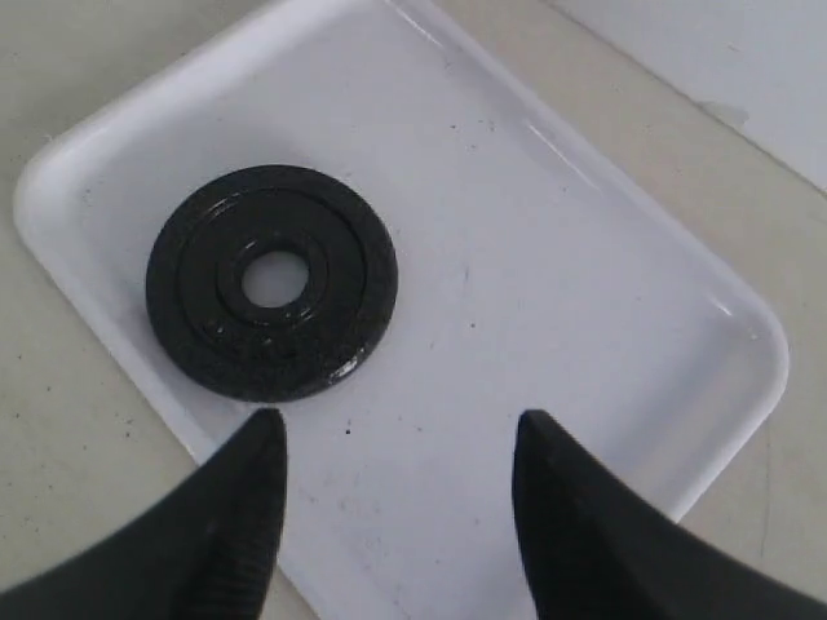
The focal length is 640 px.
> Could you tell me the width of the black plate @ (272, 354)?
9.3 centimetres.
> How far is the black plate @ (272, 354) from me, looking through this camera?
23.1 centimetres.
